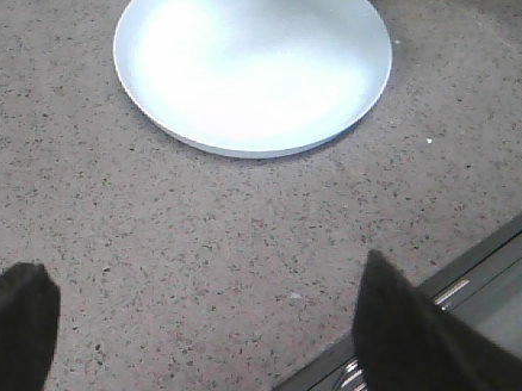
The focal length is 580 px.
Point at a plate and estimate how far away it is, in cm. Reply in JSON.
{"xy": [252, 56], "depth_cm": 40.3}
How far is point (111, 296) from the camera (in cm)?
30.8
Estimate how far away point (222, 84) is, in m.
0.39
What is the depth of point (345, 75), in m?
0.39
